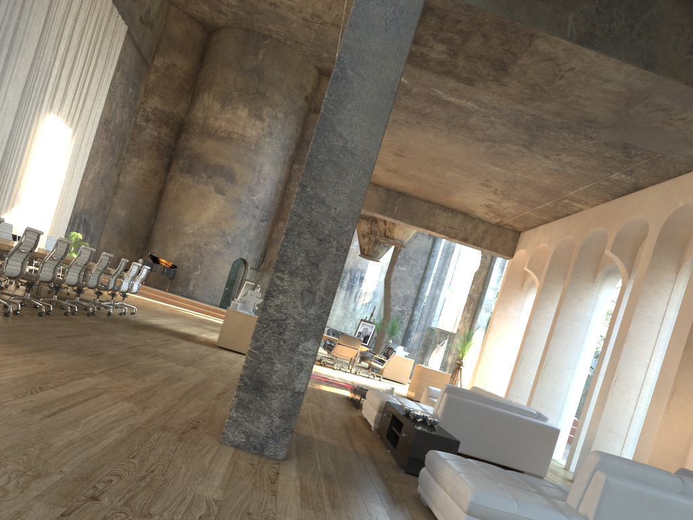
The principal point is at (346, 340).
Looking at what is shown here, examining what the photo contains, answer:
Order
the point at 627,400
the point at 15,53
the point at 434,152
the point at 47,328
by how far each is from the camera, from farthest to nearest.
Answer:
the point at 15,53
the point at 434,152
the point at 627,400
the point at 47,328

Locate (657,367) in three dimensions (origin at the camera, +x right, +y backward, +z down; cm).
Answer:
(375, -717, 33)

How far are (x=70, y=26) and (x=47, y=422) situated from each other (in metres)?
17.3

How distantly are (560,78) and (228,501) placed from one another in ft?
12.8

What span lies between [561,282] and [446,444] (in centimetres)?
633

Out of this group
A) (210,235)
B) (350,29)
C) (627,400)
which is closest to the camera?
(350,29)

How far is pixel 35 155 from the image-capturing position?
55.2 ft

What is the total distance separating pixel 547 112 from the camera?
5.12m

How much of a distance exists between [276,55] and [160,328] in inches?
705

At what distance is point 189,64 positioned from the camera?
25.3 metres

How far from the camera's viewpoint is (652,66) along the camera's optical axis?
407 centimetres

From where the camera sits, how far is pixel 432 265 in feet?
92.4

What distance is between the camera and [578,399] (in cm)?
3276

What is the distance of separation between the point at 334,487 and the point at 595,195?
675cm

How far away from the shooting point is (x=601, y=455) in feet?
10.9

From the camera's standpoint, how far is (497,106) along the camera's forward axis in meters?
6.67

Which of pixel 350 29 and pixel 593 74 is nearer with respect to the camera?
pixel 350 29

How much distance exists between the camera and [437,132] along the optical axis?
7970mm

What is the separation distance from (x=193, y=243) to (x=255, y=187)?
139 inches

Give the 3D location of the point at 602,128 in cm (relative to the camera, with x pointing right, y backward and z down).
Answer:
(220, -511, -182)

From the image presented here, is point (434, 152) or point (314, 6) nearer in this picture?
point (434, 152)

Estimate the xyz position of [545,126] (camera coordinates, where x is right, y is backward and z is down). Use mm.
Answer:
(2276, -6815, -2445)
